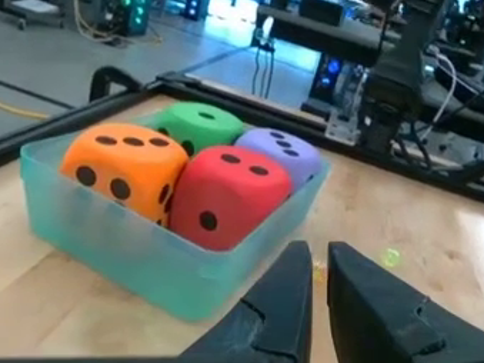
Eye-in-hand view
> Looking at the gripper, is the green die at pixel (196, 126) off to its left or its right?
left
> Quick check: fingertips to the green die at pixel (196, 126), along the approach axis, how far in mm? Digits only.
339
